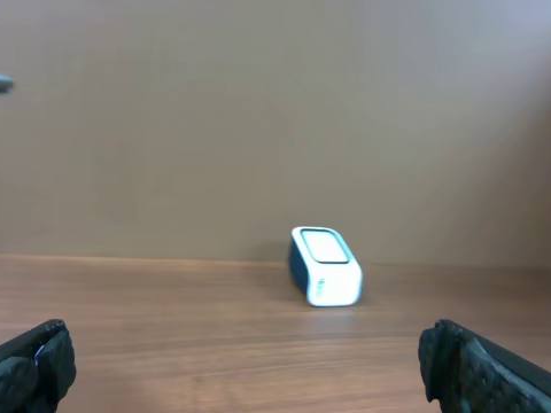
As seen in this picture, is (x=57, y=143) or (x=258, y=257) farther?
(x=258, y=257)

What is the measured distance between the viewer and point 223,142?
605 millimetres

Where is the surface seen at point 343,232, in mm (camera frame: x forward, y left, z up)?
(734, -131, -50)

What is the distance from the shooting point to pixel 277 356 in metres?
0.447

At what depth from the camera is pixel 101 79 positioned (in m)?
0.521

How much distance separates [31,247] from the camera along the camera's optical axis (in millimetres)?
563

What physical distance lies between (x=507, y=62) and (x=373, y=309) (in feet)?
1.732

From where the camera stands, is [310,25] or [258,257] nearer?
[310,25]

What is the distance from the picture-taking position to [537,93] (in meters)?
0.765

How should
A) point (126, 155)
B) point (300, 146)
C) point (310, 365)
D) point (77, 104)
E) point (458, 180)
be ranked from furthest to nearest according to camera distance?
point (458, 180) > point (300, 146) > point (126, 155) > point (77, 104) > point (310, 365)

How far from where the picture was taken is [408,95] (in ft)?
2.227

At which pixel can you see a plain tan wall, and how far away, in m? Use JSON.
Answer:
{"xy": [230, 115], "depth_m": 0.594}

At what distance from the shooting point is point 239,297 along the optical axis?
1.831 ft

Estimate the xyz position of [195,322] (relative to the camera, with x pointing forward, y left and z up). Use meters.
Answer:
(0.479, 0.104, -0.152)

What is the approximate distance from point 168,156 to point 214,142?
0.252 ft

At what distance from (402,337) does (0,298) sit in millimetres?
538

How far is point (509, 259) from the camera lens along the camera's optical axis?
2.952 feet

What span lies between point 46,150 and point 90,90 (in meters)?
0.111
